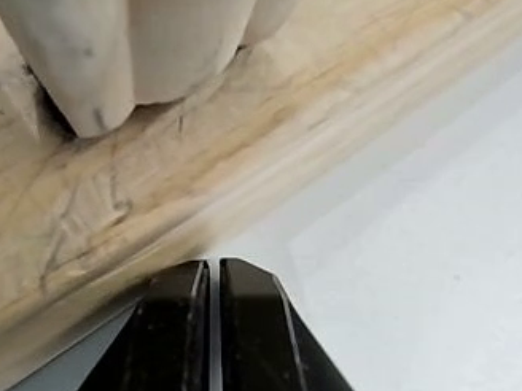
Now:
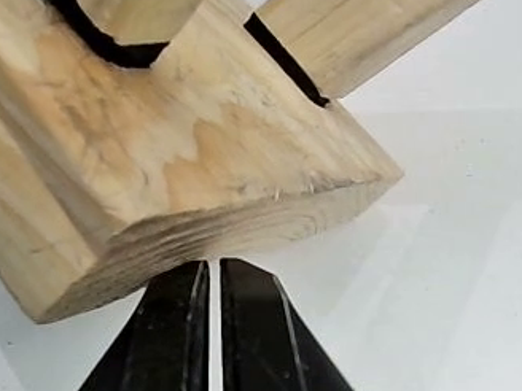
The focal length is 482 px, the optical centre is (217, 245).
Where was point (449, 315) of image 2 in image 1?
out of view
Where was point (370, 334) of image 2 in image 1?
out of view
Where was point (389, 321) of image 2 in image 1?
out of view
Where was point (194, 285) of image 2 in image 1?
on the gripper
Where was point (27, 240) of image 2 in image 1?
moved
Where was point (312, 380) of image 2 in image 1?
on the gripper
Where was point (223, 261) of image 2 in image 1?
on the gripper
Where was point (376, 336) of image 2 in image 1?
out of view
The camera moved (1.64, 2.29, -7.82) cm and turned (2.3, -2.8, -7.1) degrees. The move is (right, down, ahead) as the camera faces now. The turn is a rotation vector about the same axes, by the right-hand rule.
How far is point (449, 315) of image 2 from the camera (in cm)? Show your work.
Same point in image 1: out of view, so can't triangulate
Depth by eye ≈ 16.8 cm
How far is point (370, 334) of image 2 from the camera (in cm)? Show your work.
Same point in image 1: out of view, so can't triangulate
Depth by eye ≈ 16.2 cm
